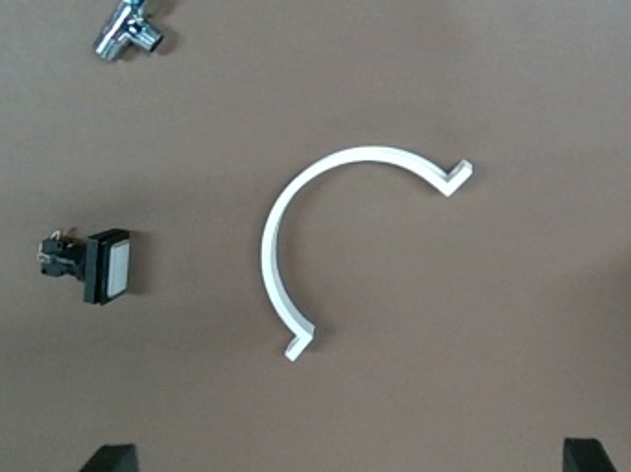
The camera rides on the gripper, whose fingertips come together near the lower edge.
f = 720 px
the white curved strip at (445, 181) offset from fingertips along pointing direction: 35.7 cm
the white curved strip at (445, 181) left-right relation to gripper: right
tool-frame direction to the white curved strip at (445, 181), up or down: up
